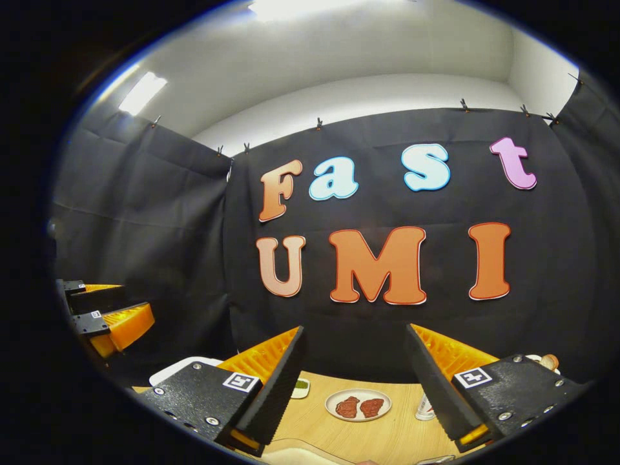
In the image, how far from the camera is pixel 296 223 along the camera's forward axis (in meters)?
0.901

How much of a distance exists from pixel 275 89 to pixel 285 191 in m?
1.558

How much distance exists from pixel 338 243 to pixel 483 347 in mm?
723

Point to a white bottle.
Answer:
[423,406]

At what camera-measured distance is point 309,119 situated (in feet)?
4.225

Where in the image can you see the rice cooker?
(179, 369)

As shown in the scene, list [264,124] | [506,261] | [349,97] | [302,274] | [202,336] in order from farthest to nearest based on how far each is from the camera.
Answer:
[264,124], [349,97], [202,336], [302,274], [506,261]

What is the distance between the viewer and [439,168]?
650 millimetres

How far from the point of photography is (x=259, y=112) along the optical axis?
1.663m

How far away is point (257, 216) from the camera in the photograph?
1041 mm

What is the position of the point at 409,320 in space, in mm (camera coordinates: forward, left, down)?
(586, -324, 346)

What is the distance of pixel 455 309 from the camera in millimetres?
510

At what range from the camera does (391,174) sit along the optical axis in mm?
743

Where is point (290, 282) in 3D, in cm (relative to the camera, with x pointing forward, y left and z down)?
(84.9, 8.6, 23.7)

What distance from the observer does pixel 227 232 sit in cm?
115.1

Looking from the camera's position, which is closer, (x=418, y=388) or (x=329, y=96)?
(x=418, y=388)

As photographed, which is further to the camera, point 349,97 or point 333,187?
point 349,97

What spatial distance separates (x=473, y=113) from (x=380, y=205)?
2.458ft

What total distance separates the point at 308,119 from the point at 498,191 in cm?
129.6
